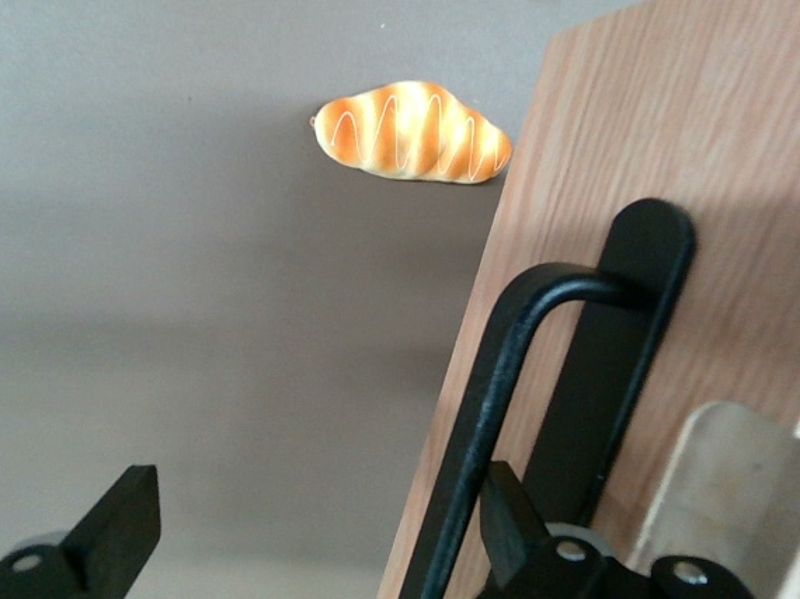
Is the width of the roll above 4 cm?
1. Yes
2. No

1

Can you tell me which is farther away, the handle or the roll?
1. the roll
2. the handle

1

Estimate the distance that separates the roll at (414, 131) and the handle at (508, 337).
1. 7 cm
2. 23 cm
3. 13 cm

2

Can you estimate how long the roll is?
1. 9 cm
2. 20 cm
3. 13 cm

3

